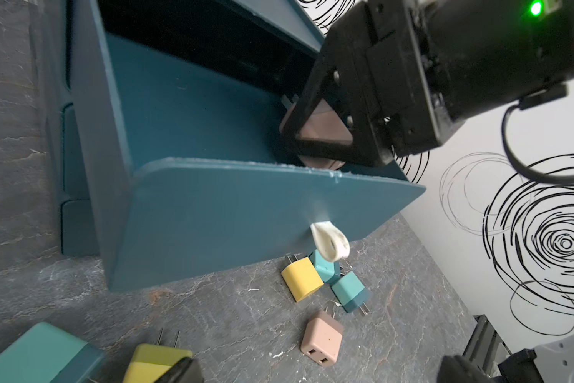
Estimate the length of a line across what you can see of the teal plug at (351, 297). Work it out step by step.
Real size ≈ 4.3 cm
Endpoints: (342, 305), (364, 287)
Size in the image = sqrt((364 - 342)^2 + (305 - 287)^2) = 28 px
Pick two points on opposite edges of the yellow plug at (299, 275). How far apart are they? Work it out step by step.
Real size ≈ 4.2 cm
Endpoints: (286, 283), (314, 267)
Size in the image = sqrt((314 - 286)^2 + (283 - 267)^2) = 32 px
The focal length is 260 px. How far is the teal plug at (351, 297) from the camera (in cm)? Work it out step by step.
Distance = focal length * real size / size in the image = 260 * 4.3 / 28 = 39.9 cm
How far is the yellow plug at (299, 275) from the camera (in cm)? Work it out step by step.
Distance = focal length * real size / size in the image = 260 * 4.2 / 32 = 34.1 cm
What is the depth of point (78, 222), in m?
0.19
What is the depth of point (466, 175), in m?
0.68
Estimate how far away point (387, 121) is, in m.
0.13
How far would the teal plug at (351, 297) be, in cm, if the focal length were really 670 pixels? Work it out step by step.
Distance = focal length * real size / size in the image = 670 * 4.3 / 28 = 102.9 cm
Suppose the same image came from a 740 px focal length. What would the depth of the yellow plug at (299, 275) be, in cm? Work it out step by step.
Distance = focal length * real size / size in the image = 740 * 4.2 / 32 = 97.1 cm
